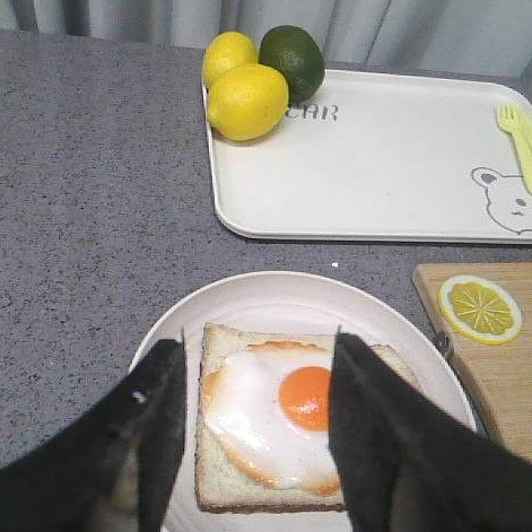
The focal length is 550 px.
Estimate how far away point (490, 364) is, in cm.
35.9
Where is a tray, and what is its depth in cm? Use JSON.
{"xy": [389, 157], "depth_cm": 53.5}
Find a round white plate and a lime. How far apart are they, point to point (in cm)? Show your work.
Round white plate: at (281, 302), depth: about 37.7 cm
Lime: at (289, 50), depth: about 53.6 cm
Gap across the image: about 22.7 cm
Depth gap = 53.6 - 37.7 = 15.9 cm
Straight-line distance = sqrt(gap across the image^2 + depth gap^2) = sqrt(22.7^2 + 15.9^2) = 27.7 cm
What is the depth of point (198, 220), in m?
0.437
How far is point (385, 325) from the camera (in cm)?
36.4
